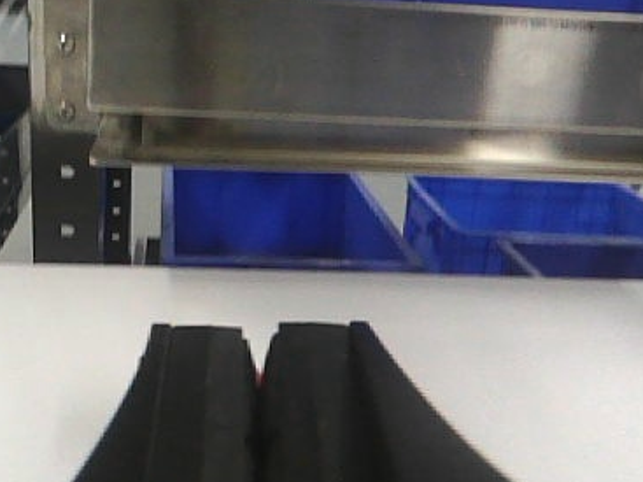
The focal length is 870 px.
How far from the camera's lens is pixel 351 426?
0.308ft

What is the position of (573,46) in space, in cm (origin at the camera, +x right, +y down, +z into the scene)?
(14.5, -11.3, 50.4)

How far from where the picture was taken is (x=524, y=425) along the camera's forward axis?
0.464 m

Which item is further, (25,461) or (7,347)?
(7,347)

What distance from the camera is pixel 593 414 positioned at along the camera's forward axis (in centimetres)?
47.9

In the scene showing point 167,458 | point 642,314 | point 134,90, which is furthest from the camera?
point 642,314

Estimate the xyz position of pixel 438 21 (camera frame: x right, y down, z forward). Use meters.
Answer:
(0.067, -0.125, 0.488)

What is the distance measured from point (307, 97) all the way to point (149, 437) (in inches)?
16.56

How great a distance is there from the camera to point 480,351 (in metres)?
0.515

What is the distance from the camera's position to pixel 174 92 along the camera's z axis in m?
0.484

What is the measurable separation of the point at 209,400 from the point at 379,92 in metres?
0.421

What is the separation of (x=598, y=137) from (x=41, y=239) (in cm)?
41.4

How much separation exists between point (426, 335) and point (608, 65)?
0.190m

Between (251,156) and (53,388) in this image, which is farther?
(251,156)

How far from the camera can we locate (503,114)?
1.692ft

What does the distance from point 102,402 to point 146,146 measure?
0.158 m

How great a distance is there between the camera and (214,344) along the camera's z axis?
10.7cm

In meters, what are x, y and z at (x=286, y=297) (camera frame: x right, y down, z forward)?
(-0.021, 0.034, 0.531)

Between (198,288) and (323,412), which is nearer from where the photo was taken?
(323,412)

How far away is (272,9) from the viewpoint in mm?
473

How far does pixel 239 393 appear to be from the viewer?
0.097 meters

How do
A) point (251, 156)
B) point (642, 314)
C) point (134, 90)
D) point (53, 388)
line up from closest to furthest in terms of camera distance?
point (53, 388) < point (134, 90) < point (251, 156) < point (642, 314)

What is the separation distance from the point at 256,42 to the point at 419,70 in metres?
0.096
